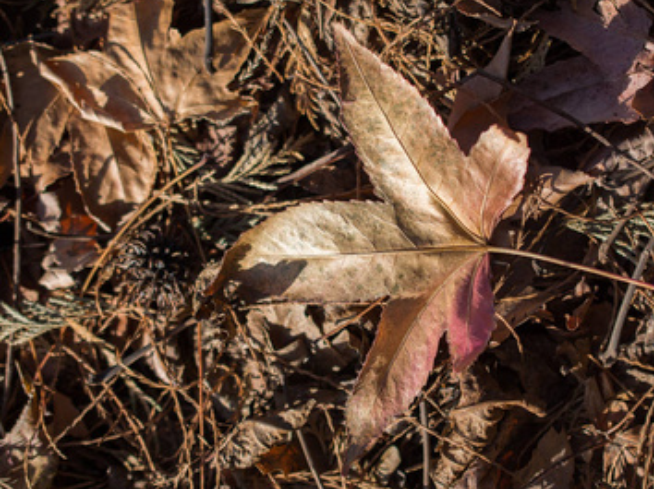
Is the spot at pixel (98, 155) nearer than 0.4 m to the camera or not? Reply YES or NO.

YES

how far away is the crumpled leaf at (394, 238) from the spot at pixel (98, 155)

Around 12.6 cm

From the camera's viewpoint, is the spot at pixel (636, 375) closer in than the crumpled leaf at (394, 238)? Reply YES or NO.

NO

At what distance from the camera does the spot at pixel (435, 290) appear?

Around 26.8 cm

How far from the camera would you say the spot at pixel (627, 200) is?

Around 29.3 cm

